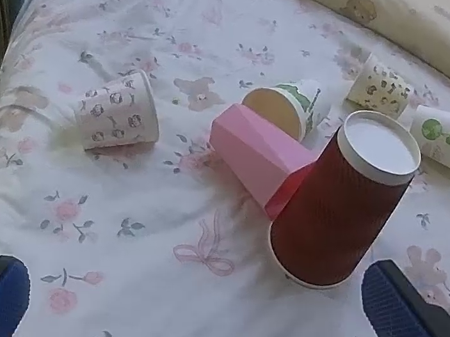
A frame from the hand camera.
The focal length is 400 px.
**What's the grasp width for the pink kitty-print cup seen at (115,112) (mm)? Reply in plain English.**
The pink kitty-print cup seen at (115,112) has a width of 71 mm.

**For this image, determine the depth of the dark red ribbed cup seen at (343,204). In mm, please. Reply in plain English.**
From the lens, the dark red ribbed cup seen at (343,204) is about 245 mm away.

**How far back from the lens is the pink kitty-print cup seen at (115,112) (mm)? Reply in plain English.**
The pink kitty-print cup seen at (115,112) has a depth from the camera of 342 mm.

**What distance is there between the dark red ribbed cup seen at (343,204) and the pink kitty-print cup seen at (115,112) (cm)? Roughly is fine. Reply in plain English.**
Measured in 3D, the distance from the dark red ribbed cup seen at (343,204) to the pink kitty-print cup seen at (115,112) is 21 cm.

